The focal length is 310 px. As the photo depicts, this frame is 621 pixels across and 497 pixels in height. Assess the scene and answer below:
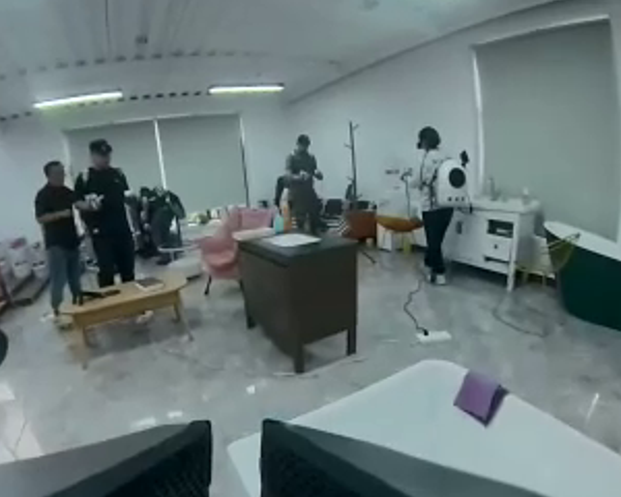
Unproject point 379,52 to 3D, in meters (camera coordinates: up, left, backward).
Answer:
(2.863, -1.114, -4.298)

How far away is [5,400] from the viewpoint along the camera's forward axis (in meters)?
1.338

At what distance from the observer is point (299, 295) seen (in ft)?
5.747

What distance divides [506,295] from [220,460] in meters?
2.928

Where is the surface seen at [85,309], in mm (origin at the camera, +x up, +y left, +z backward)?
(-428, 1557, -1794)

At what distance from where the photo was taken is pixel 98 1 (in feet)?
6.256

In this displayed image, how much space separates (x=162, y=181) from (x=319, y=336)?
4660 mm

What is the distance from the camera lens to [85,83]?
3434mm

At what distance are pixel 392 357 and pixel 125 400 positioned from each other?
174.5 centimetres

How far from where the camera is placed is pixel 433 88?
3.987m

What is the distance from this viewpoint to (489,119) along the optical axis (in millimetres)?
3538

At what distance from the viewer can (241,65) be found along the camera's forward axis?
169.44 inches

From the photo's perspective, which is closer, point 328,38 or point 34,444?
point 34,444

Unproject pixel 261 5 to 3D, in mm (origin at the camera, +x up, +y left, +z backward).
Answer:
(2531, 388, -2777)

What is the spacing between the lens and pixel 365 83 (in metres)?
4.892

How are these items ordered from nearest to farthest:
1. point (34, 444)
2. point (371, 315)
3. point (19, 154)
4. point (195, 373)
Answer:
1. point (34, 444)
2. point (195, 373)
3. point (371, 315)
4. point (19, 154)

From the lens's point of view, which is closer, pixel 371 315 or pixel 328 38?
pixel 371 315

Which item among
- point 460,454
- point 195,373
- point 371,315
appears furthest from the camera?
point 371,315

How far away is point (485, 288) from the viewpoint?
3.100 metres

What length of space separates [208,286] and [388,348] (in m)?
2.156

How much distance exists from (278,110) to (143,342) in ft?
18.046

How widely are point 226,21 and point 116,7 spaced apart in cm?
122.5
